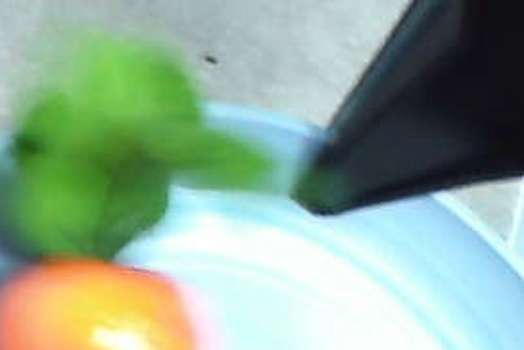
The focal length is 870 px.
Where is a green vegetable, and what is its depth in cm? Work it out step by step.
Pixel: (112, 127)
Edge pixels: (7, 188), (198, 99)
Size in the image = √((198 − 7)² + (188 − 99)²) = 211 px
Actual size ≈ 5.4 cm
Distance from the camera = focal length × actual size / size in the image = 870 × 5.4 / 211 = 22.3 cm
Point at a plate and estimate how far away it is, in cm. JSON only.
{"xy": [384, 335], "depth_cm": 27.4}
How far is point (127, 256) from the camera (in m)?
0.255
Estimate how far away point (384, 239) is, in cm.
27.1
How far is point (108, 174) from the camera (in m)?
0.213
